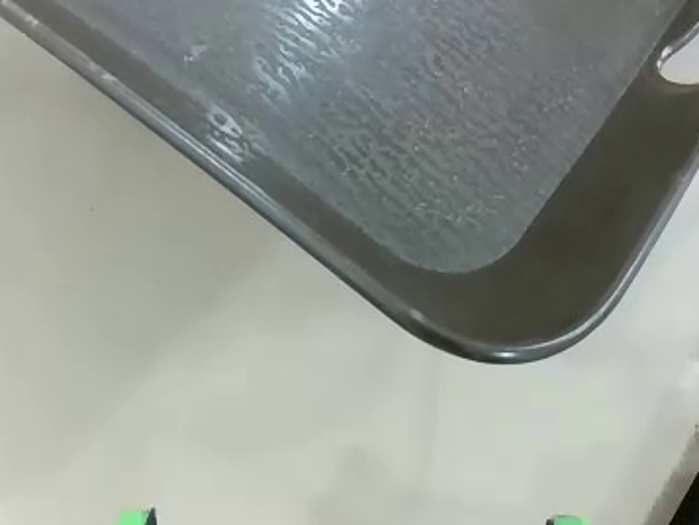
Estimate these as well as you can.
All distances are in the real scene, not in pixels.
Prompt: Please estimate how far the spot at pixel <214, 214> lies from the spot at pixel <132, 435>. A rough figure will do. Reply in plain English.
Response: Straight-line distance, the spot at pixel <214, 214> to the spot at pixel <132, 435>: 91 millimetres.

Prompt: Do you think the spot at pixel <380, 155> or the spot at pixel <159, 475> is closer to the camera? Answer in a sentence.
Response: Between the spot at pixel <380, 155> and the spot at pixel <159, 475>, the lens is nearest to the spot at pixel <380, 155>.

Prompt: If you measured straight from the spot at pixel <380, 155> to the spot at pixel <314, 61> with a ruler, what would you get? A rough figure will do. Answer in a sentence.
Response: The Euclidean distance from the spot at pixel <380, 155> to the spot at pixel <314, 61> measures 29 millimetres.

Prompt: What's nearer the camera in this picture, the spot at pixel <314, 61> or the spot at pixel <118, 281>? Answer in a sentence.
Response: Looking at the spot at pixel <314, 61> and the spot at pixel <118, 281>, what sits nearer the lens is the spot at pixel <314, 61>.

